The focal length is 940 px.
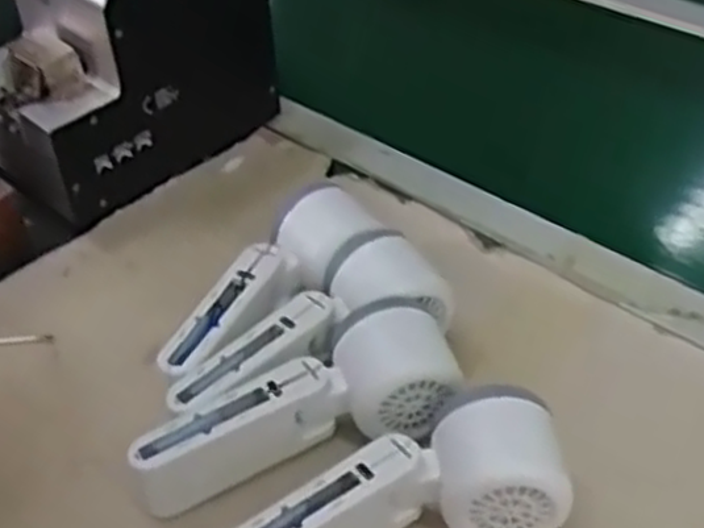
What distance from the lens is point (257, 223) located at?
58.7 cm

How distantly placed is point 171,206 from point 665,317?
31.4 centimetres

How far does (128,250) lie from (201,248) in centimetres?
4.9

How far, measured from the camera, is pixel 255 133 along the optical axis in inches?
26.67

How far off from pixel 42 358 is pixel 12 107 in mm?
178

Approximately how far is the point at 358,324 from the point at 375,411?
45 millimetres

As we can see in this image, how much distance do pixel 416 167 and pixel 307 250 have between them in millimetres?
149

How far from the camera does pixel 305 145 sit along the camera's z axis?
673 mm

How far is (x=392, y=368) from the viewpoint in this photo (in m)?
0.465

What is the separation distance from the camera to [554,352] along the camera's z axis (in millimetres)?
514

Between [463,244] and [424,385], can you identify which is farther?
[463,244]

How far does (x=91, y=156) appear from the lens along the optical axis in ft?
1.898

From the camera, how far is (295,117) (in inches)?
27.15

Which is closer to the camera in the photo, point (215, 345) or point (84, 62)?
point (215, 345)

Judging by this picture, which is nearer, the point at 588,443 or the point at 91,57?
the point at 588,443

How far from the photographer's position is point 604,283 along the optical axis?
1.841 feet

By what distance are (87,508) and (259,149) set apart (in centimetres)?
30.6

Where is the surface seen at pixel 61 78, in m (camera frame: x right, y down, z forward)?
(-0.182, -0.116, 0.586)

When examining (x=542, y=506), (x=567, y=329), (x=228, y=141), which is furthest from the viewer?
(x=228, y=141)

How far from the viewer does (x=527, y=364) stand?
507 millimetres

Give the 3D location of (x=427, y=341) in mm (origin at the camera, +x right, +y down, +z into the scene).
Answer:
(37, 39, 471)

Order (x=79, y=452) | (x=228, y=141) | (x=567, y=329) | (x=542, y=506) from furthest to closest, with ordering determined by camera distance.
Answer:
(x=228, y=141) > (x=567, y=329) > (x=79, y=452) > (x=542, y=506)

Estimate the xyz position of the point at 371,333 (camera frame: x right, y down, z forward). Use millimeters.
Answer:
(10, 35, 472)
